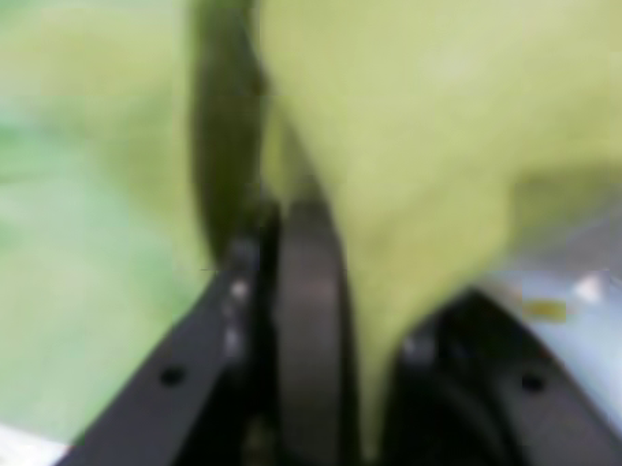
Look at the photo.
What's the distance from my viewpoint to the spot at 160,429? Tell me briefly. The spot at 160,429 sits 75 millimetres from the camera.
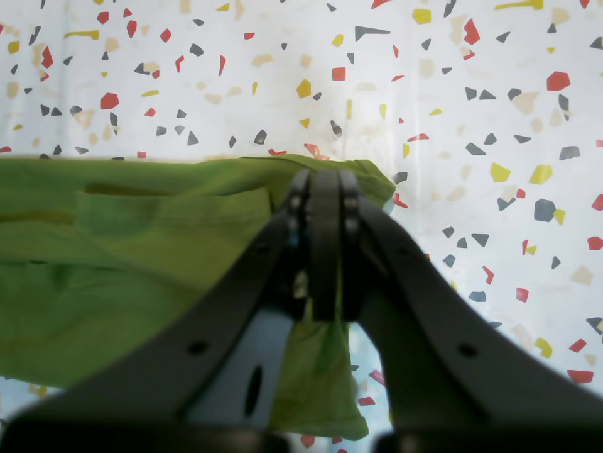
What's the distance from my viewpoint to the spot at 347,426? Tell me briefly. The spot at 347,426 sits 197 millimetres from the camera.
